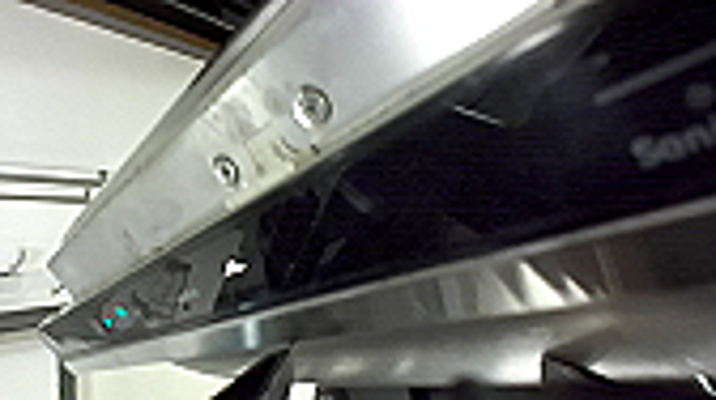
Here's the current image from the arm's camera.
Tell me how far into the scene point [317, 312] sits, measured from the camera. Report lengths in m.
Estimated at 0.153 m.
Along the viewing direction, how far away is point [249, 282], in m?
0.170 m or so.
How far does point [436, 372] sit from point [564, 236], in m?
0.096 m
Estimate the true distance between point [249, 282] and point [257, 142]. Report lengths in m.
~0.065 m
Estimate the camera's range to point [564, 236]. Report lengths in m.
Estimated at 0.095 m.
